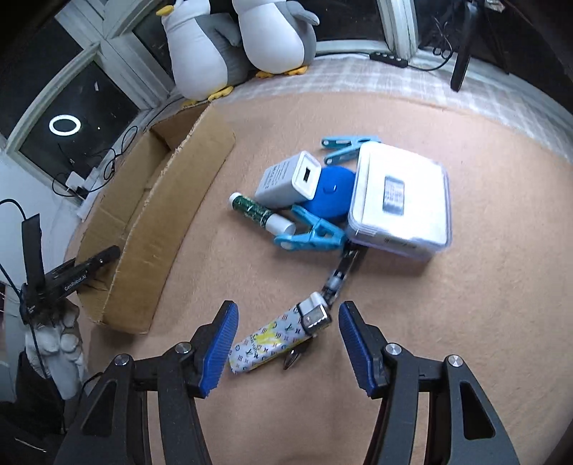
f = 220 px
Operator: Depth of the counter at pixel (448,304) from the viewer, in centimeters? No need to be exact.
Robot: Approx. 12 cm
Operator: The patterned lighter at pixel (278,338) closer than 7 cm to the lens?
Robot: No
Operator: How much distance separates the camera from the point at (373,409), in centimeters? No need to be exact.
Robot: Approx. 11 cm
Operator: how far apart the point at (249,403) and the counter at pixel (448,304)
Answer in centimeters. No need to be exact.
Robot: Approx. 16 cm
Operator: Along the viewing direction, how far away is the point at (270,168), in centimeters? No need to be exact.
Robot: Approx. 18 cm
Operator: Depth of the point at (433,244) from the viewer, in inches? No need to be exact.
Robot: Approx. 4 in
